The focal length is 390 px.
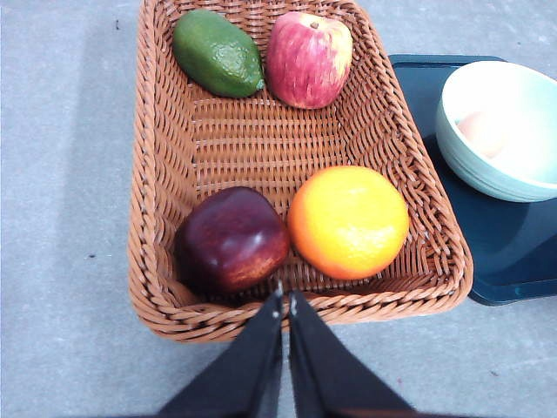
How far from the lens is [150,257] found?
0.209 metres

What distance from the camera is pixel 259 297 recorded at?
261 mm

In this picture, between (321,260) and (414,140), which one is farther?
(414,140)

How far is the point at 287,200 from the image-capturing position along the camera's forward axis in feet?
1.009

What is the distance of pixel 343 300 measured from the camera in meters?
0.213

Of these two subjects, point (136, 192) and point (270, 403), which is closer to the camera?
point (270, 403)

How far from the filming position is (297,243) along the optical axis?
25.0 cm

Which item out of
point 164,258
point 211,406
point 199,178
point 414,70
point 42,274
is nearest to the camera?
point 211,406

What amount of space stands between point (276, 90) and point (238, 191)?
136 mm

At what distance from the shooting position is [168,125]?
28.1cm

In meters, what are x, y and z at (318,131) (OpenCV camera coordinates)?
(0.025, -0.068, 0.348)

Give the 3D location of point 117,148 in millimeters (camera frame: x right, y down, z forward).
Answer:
(-139, -48, 321)

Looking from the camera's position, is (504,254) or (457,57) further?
(457,57)

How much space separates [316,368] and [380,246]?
159 mm

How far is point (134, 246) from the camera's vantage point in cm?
21.2

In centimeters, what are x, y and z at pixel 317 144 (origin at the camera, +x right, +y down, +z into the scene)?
(2.4, -5.6, 34.3)

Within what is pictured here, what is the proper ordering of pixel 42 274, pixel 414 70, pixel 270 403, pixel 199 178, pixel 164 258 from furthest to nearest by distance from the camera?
1. pixel 414 70
2. pixel 199 178
3. pixel 42 274
4. pixel 164 258
5. pixel 270 403

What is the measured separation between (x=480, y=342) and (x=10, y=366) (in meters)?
0.303

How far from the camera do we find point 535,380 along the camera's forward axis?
0.895ft

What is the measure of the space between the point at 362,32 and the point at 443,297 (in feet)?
0.795

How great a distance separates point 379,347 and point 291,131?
18.6 centimetres

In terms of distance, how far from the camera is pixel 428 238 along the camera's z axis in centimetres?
25.8

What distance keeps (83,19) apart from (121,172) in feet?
0.642
